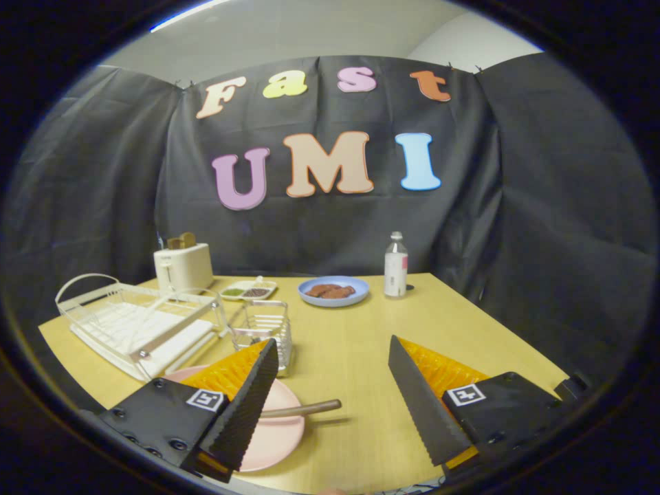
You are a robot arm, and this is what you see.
Tell me the distance between the camera and the black cloth wall at 510,205. Answer in a sentence.
=> The estimated depth of the black cloth wall at 510,205 from the camera is 70.3 cm.
Please determine whether the pale yellow wooden bench at 358,357 is closer to the camera than the spot at 318,121. (Y/N)
=> Y.
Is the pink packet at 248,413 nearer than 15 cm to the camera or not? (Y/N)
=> I can't spot any pink packet.
Do you think the pink label or the spot at 483,178 is closer to the camera? Answer in a sentence.
=> Of the pink label and the spot at 483,178, the shallower in depth is the pink label.
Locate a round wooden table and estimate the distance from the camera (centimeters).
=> I don't see a round wooden table.
